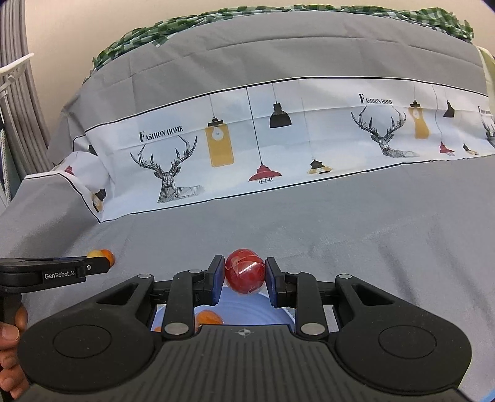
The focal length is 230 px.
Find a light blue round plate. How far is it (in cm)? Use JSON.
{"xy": [244, 312], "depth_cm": 27.4}
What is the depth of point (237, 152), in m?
0.607
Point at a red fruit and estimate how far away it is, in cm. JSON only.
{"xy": [245, 274], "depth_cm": 12.7}
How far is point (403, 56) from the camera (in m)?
0.474
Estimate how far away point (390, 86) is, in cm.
51.6
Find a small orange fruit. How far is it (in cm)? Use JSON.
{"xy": [206, 317], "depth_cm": 23.8}
